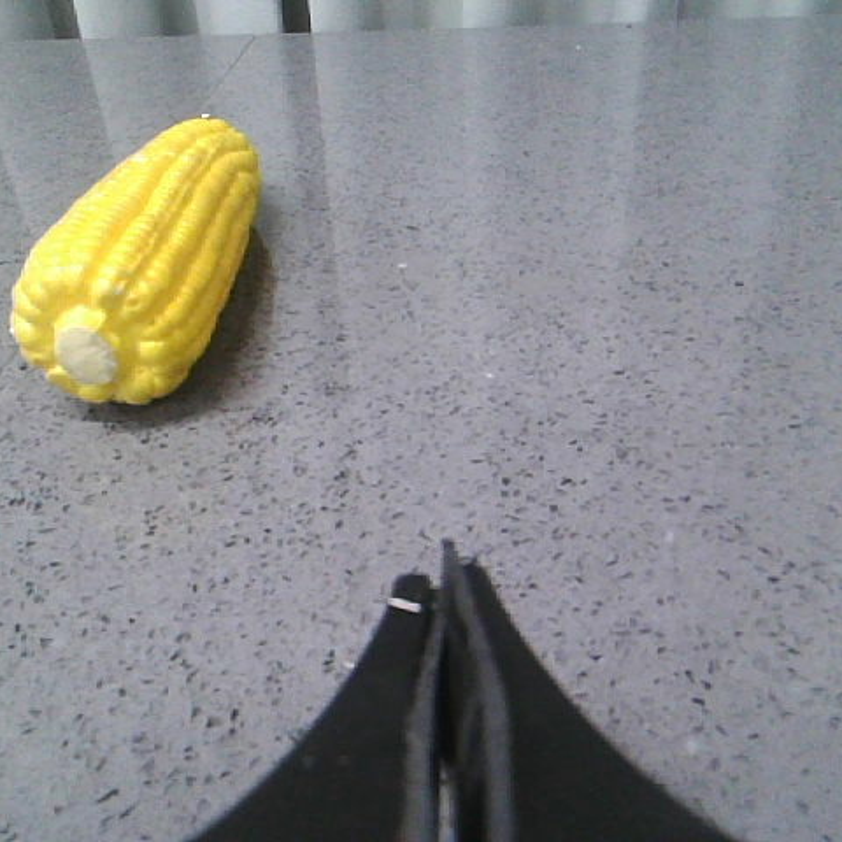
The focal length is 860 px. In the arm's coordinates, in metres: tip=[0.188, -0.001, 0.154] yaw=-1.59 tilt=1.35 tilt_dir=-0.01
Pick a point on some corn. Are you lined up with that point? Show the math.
Corn: at (121, 290)
Spot straight below the gripper: (473, 839)
Gap right in the image ≈ -0.080 m
Gap up in the image ≈ 0.117 m
Image right, in the arm's axes = (cos(yaw), sin(yaw)) = (cos(-1.59), sin(-1.59)) = (-0.019, -1.000)
Image up, in the arm's axes = (-sin(yaw), cos(yaw)) = (1.000, -0.019)
Move = gap right * image right + gap up * image up = -0.080 * (-0.019, -1.000) + 0.117 * (1.000, -0.019) = (0.119, 0.078) m
New position = tip + move = (0.188, -0.001) + (0.119, 0.078) = (0.307, 0.077) m
Length of the move = sqrt(0.119^2 + 0.078^2) = 0.142 m
Lined up (within 0.02 m)? 0.142 >= 0.02, so no
